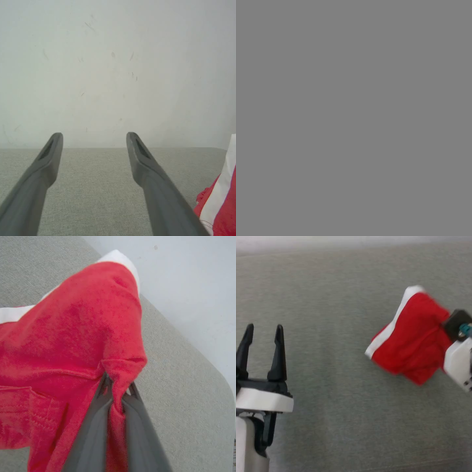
* **camera-to-spot at pixel column 201, row 172 distance (mm):** 409
* **the spot at pixel column 118, row 128 depth estimate (mm):** 614
* **distant one of the spot at pixel column 157, row 44, the spot at pixel column 226, row 68:** spot at pixel column 226, row 68
* **true distance the spot at pixel column 118, row 128 to the spot at pixel column 201, row 172 (mm):** 304
* **the spot at pixel column 191, row 21 range from camera (mm):** 553
* **the spot at pixel column 43, row 226 minus the spot at pixel column 135, row 145 depth (mm):** 101
